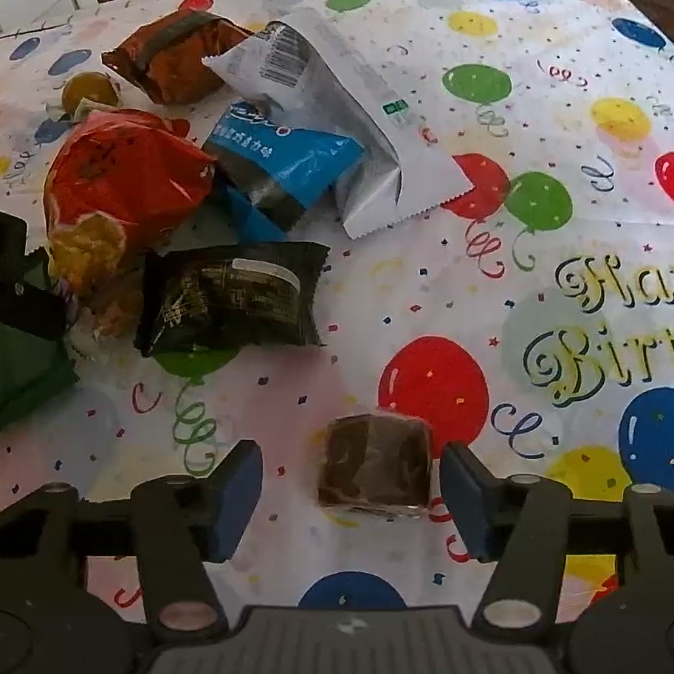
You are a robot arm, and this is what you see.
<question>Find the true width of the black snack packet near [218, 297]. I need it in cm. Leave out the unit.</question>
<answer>4</answer>
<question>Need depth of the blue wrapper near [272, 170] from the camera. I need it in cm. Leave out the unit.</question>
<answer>22</answer>
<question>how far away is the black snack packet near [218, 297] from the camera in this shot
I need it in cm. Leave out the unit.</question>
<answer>19</answer>
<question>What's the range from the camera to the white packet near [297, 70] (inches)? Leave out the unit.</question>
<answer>9</answer>
